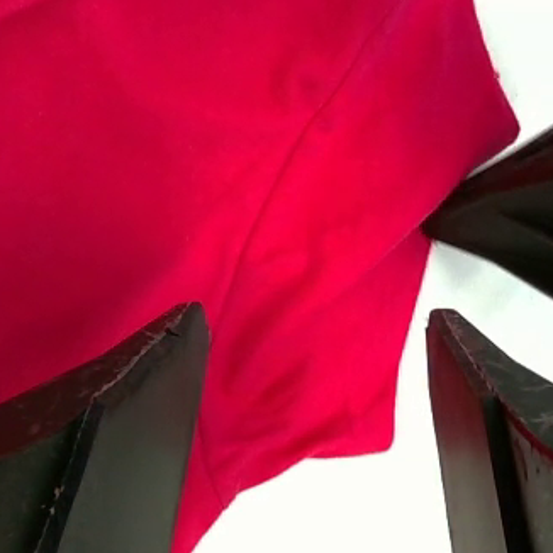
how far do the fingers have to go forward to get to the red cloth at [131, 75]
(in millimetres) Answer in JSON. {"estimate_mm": 51}
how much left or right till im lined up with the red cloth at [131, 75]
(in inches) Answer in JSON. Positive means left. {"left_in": 1.8}
